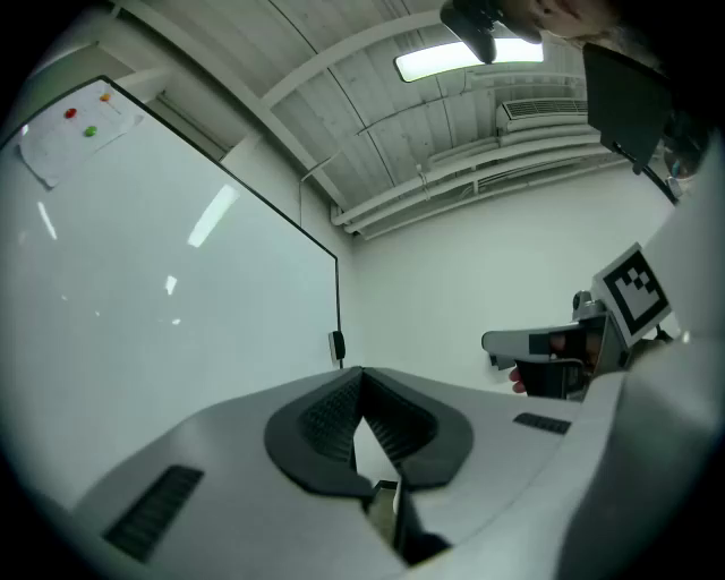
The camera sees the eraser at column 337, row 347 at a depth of 636 mm.
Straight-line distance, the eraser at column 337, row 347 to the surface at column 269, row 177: 1201 mm.
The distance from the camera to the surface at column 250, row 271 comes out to 430 mm.
